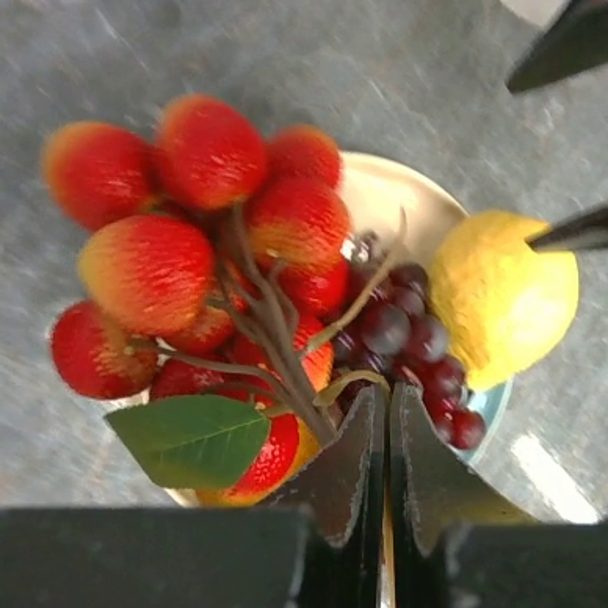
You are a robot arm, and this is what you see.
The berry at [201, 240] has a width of 4.1cm.
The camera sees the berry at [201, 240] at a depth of 20.4cm.
